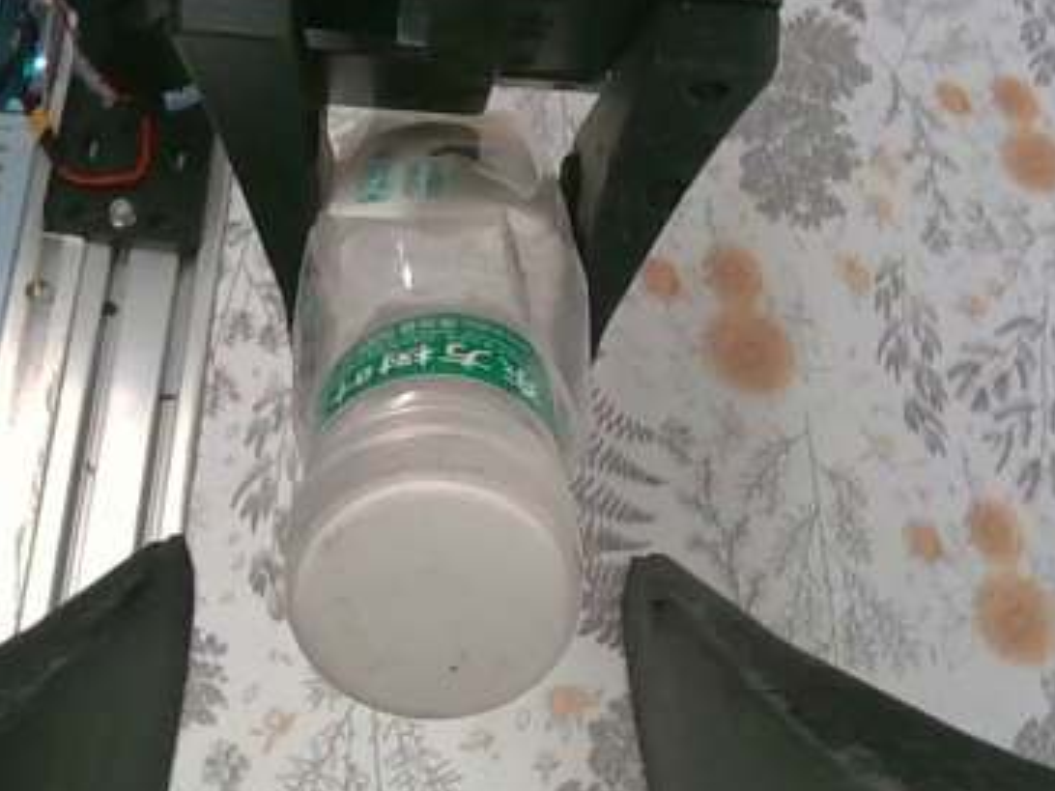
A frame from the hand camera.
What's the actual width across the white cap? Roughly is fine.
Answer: 0.04 metres
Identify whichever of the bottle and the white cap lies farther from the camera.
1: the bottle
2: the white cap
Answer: 1
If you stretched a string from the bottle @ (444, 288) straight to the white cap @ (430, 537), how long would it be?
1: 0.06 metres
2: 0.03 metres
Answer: 1
